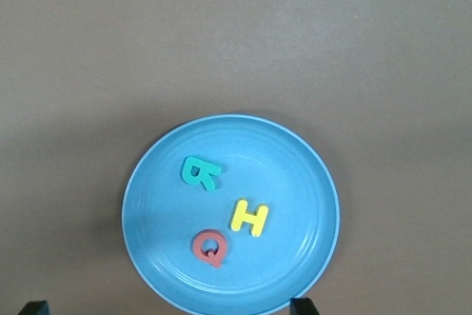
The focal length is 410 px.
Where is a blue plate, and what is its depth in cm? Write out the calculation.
Pixel: (222, 260)
Edges: (122, 217), (338, 217)
Apparent size = 338 − 122 = 216 px
True size ≈ 19.6 cm
Depth = focal length × true size / apparent size = 410 × 19.6 / 216 = 37.2 cm
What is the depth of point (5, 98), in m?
0.38
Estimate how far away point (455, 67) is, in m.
0.36
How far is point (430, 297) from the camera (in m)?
0.40
